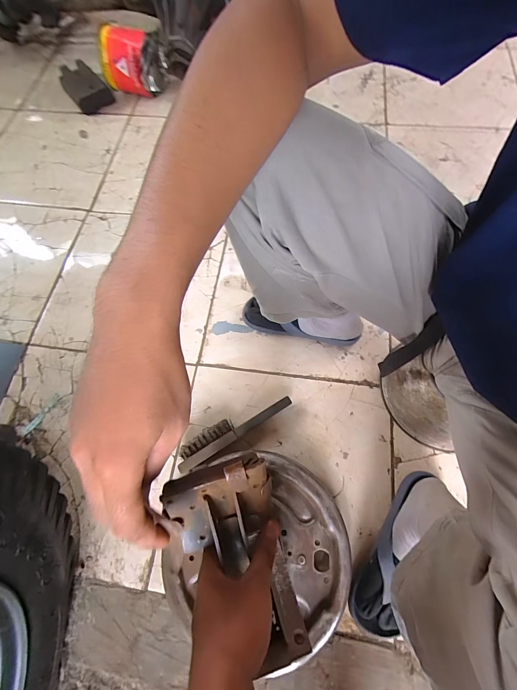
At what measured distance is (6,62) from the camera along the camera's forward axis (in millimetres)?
958

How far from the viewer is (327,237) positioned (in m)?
0.292

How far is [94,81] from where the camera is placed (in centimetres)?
91.8

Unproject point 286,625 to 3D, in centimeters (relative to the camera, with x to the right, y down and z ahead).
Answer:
(3.2, 31.9, 34.3)

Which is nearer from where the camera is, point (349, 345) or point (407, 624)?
point (407, 624)

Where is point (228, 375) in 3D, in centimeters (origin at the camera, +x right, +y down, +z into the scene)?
(-6.4, 6.6, 64.5)

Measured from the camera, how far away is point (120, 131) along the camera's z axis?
3.001 ft

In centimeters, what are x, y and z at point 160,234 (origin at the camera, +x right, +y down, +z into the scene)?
(-5.6, -6.4, 17.3)

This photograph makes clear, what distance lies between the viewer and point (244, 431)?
56.9cm

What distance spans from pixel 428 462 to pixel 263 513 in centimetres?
42.8

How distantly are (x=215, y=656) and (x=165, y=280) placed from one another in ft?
0.811

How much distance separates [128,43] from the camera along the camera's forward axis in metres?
0.820

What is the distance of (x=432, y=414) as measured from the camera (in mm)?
496

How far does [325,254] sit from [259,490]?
0.776 feet

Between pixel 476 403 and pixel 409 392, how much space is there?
0.177 m

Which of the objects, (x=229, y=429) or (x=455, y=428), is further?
(x=229, y=429)

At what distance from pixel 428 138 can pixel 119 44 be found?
2.978 feet

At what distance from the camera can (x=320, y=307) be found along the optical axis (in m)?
0.460

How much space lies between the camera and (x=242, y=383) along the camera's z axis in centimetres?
63.7

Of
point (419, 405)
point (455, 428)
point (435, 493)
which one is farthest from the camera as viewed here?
point (419, 405)

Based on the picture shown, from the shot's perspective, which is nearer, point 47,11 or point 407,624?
point 407,624

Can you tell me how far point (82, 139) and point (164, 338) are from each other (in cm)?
105.6

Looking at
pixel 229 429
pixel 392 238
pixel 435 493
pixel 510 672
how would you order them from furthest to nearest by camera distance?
pixel 229 429 > pixel 435 493 > pixel 392 238 > pixel 510 672
